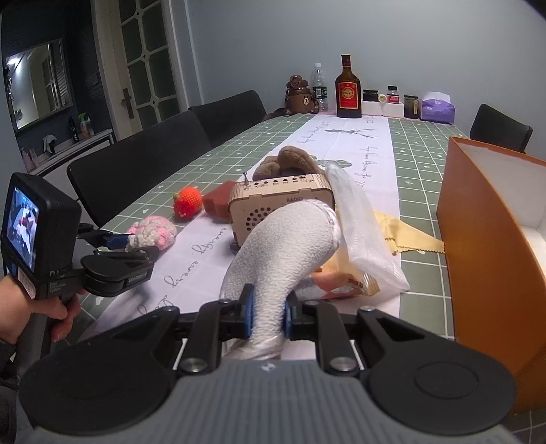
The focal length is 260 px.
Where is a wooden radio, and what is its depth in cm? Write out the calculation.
Position in the image: (256, 199)
Edge pixels: (231, 217), (326, 179)
Size in the image = √((326 - 231)² + (217 - 179)²) = 102 px
Physical size ≈ 11.3 cm
Distance from the camera = focal length × physical size / size in the image = 260 × 11.3 / 102 = 28.8 cm
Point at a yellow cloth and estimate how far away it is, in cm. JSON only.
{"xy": [402, 238], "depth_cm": 28.4}
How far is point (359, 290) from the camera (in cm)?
21.7
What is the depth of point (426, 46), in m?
0.698
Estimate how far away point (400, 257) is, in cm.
26.2
